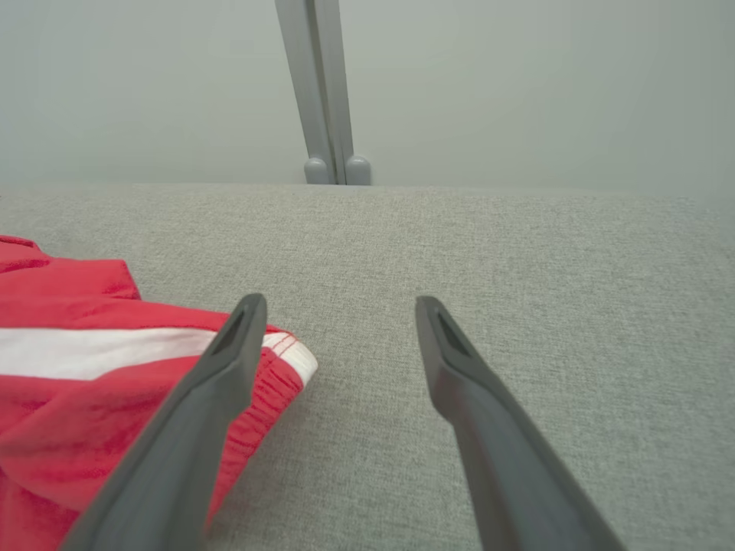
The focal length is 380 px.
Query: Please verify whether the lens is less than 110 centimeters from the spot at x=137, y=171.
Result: yes
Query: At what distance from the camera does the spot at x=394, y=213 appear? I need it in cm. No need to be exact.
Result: 28 centimeters or so.
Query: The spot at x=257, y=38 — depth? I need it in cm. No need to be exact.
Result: Depth: 49 centimeters.
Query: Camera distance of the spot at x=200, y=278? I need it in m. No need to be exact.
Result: Roughly 0.24 meters from the viewpoint.
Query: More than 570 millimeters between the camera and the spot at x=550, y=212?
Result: no
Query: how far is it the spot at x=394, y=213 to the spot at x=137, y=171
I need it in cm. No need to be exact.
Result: Looks like 62 centimeters.
